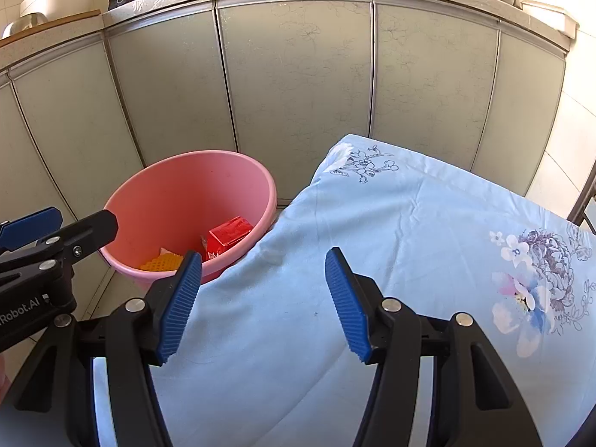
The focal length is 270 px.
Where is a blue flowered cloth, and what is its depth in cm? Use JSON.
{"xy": [263, 378], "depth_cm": 15.0}
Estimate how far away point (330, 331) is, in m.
0.174
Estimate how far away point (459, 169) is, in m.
0.281
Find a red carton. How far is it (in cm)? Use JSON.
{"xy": [227, 234], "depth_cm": 24.3}
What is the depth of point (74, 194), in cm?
59.1
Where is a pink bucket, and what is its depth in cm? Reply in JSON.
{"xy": [167, 205], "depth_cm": 39.8}
